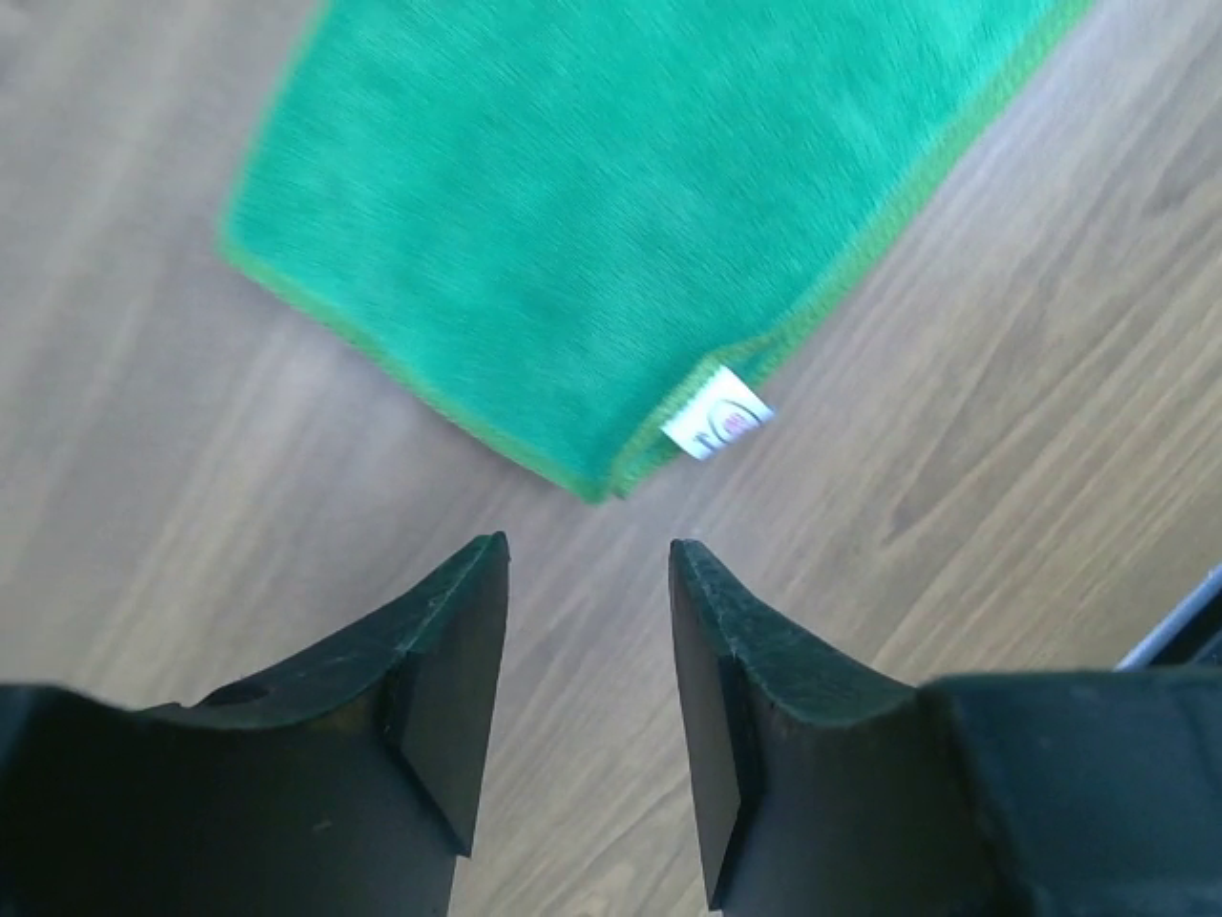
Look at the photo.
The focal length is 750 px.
- Let's figure out how wide the small white label is.
- Approximately 24 mm.
- Measure the green towel at pixel 562,209 to the small white label at pixel 722,409, straight line.
- Approximately 70 mm.
- Can you tell how far the small white label is from the camera?
- Approximately 204 mm.
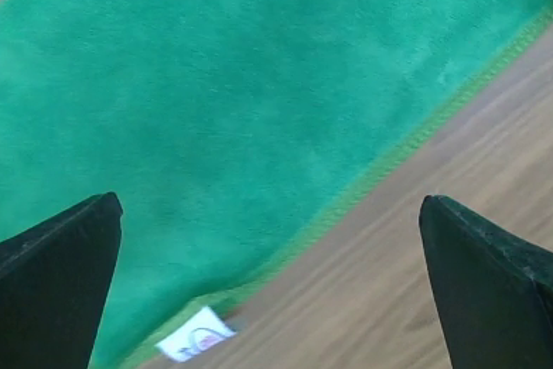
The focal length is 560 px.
- Measure the green cloth at pixel 245,41 to the small white label at pixel 204,331, straight line.
- Approximately 117 mm.
- Can you tell how far the small white label is from the camera?
- Approximately 222 mm.
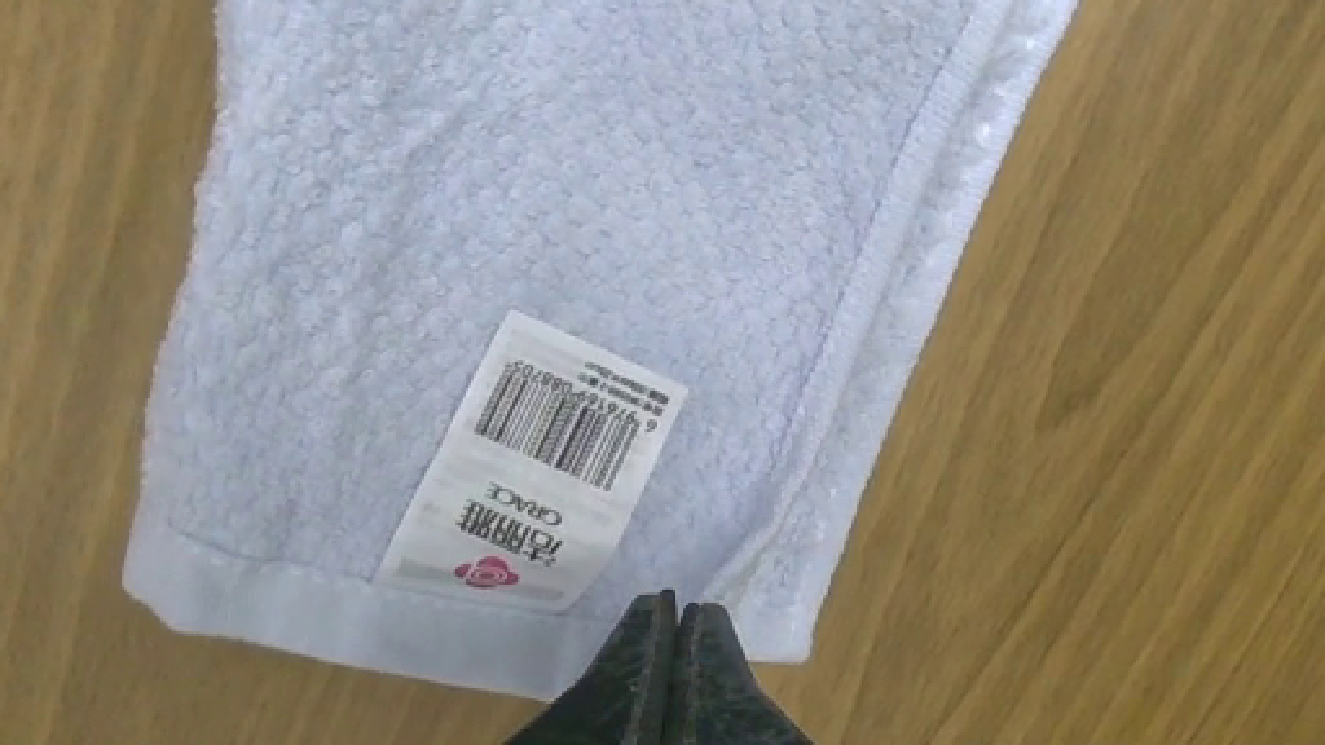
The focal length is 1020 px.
- Measure the towel at pixel 676,117 to the small white label at pixel 555,438, straight line.
- Approximately 56 mm.
- Can you tell how far the small white label is from the camera?
- Approximately 173 mm.
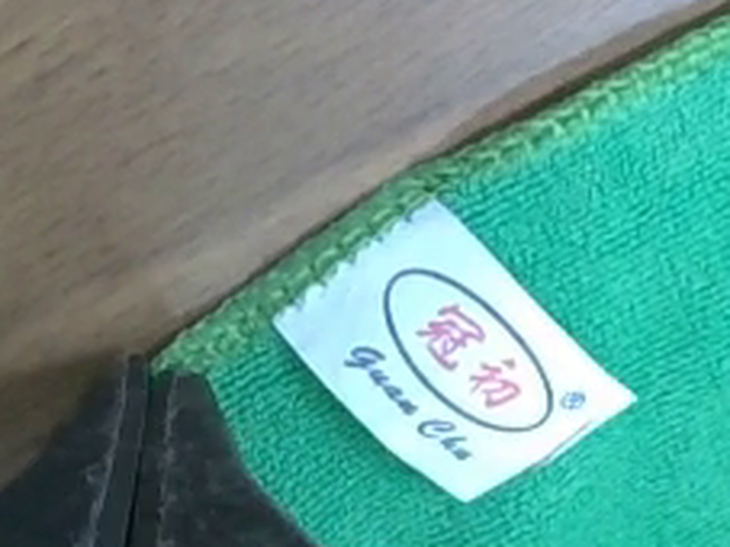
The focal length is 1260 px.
- Can you tell how far the small white label is from the camera?
- Approximately 153 mm.
